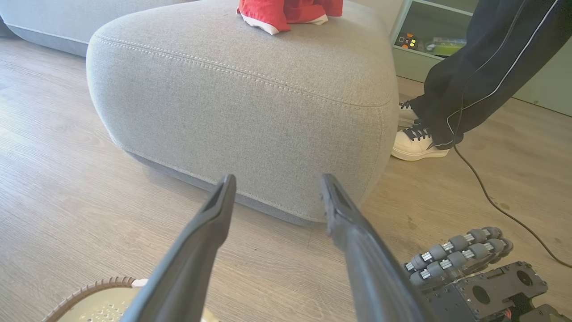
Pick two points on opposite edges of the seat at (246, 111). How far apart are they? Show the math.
Real span ≈ 54.1 cm
Opposite edges: (96, 111), (398, 112)
Span in the image = √((398 - 96)² + (112 - 111)²) = 302 px
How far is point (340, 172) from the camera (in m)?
0.321
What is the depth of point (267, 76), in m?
0.297
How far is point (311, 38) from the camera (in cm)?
36.4
